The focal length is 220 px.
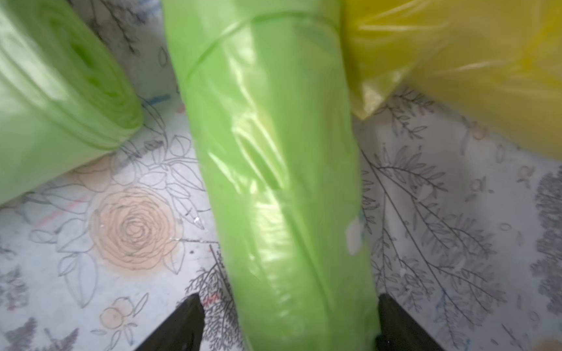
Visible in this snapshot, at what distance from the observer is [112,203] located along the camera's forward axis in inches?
4.04

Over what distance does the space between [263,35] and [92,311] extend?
0.452 feet

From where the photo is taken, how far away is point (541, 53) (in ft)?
0.204

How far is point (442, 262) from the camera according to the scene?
0.381ft

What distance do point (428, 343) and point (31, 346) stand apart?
0.563 feet

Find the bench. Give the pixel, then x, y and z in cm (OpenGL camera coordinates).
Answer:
(131, 222), at (-6.9, -2.1, -10.4)

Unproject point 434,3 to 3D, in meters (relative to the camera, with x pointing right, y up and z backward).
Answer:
(0.043, 0.045, -0.060)

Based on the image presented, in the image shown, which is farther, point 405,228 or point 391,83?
point 405,228

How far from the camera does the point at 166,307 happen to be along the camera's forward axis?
109mm

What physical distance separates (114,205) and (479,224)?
185 mm

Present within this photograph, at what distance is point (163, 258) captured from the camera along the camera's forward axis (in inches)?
4.20

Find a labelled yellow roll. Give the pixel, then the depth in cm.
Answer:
(487, 70), 6.7 cm

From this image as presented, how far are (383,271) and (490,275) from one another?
6.5 centimetres

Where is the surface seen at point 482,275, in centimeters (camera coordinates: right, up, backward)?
(11.4, -5.3, -11.8)

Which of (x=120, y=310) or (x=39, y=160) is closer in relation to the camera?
(x=39, y=160)

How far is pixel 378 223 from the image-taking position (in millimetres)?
111

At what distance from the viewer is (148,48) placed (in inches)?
3.83

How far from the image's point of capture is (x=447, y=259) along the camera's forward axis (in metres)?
0.116

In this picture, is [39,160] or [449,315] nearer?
[39,160]
